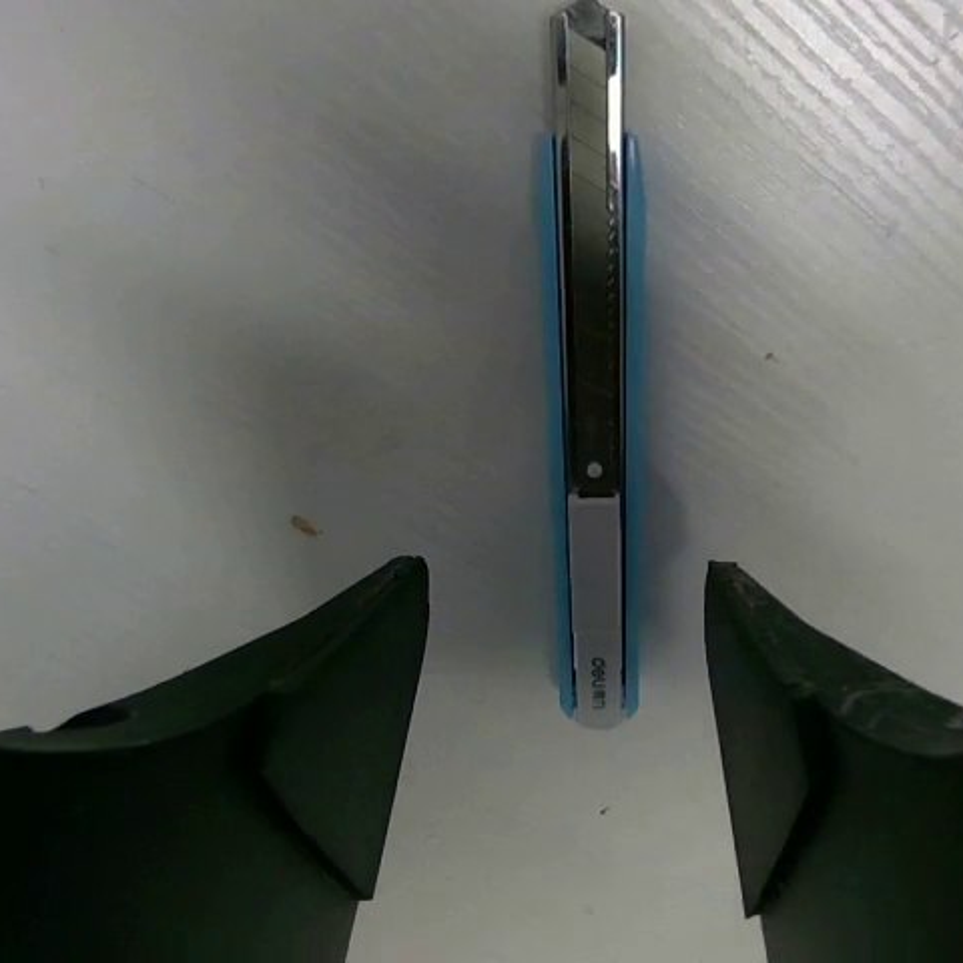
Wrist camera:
To line the gripper up with the slim blue box cutter at column 594, row 402, it needs to move 6 millimetres to the right.
The distance between the lens and the slim blue box cutter at column 594, row 402 is 141 millimetres.
